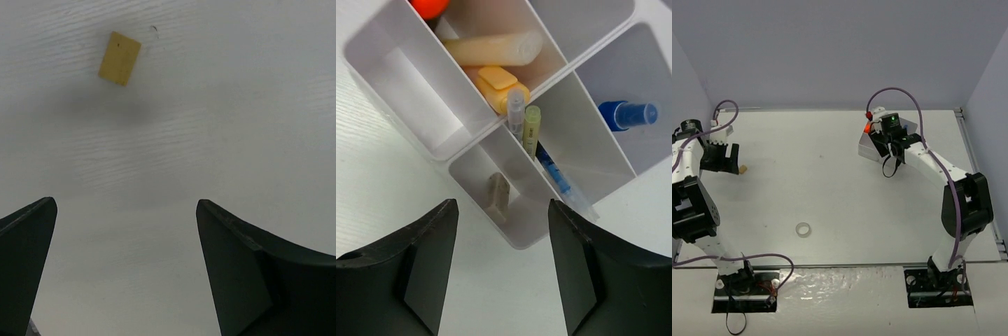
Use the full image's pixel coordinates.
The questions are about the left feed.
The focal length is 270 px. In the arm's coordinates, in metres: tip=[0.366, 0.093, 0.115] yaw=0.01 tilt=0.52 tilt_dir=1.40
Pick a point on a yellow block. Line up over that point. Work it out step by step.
Yellow block: at (119, 48)
Spot straight below the gripper: (119, 152)
Error right in the image ≈ 0.001 m
Error up in the image ≈ 0.082 m
Image right, in the arm's axes = (cos(yaw), sin(yaw)) = (cos(0.01), sin(0.01)) = (1.000, 0.010)
Image up, in the arm's axes = (-sin(yaw), cos(yaw)) = (-0.010, 1.000)
Move = error right × image right + error up × image up = 0.001 × (1.000, 0.010) + 0.082 × (-0.010, 1.000) = (0.000, 0.082) m
Goal = tip + move = (0.366, 0.093) + (0.000, 0.082) = (0.366, 0.175) m
Distance to move = √(0.000² + 0.082²) = 0.082 m
Lined up already (within 0.02 m)? 0.082 ≥ 0.02, so no
